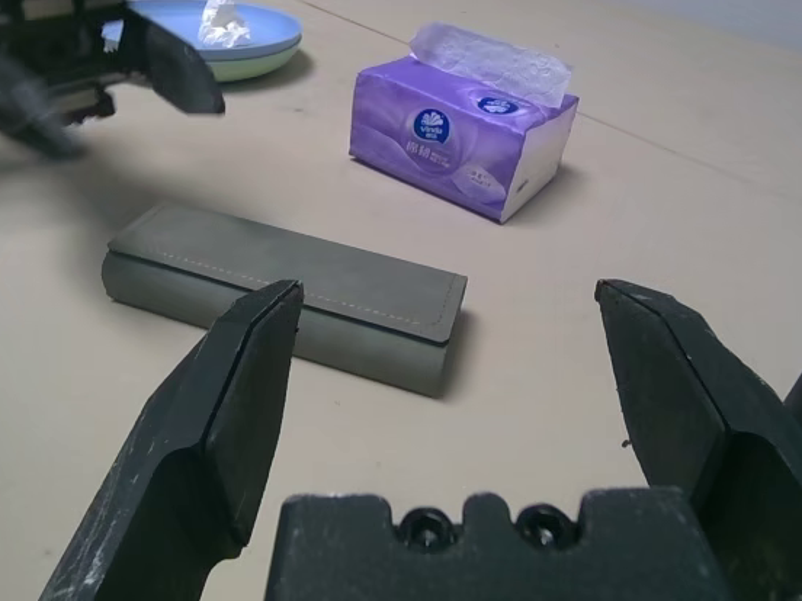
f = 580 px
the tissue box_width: 8 cm
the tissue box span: 14 cm
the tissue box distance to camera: 34 cm
